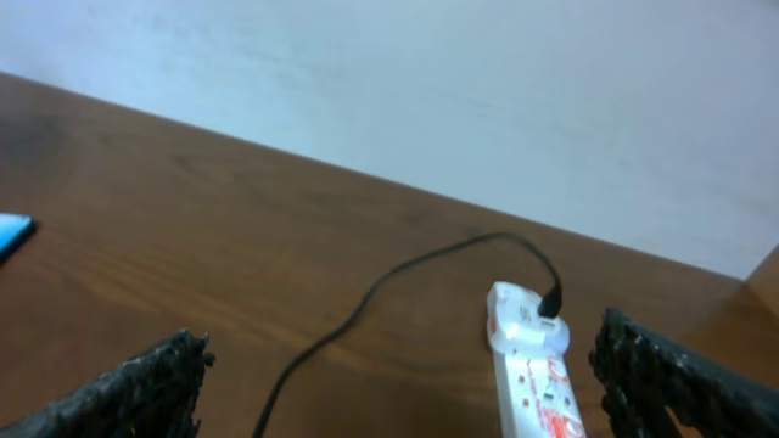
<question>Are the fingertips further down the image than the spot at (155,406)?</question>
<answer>No</answer>
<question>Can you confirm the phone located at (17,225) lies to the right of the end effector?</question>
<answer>No</answer>
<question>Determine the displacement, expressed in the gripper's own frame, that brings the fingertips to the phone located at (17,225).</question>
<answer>34.8 cm left, 8.9 cm down, 25.7 cm forward</answer>
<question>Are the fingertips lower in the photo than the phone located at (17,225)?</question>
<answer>Yes</answer>
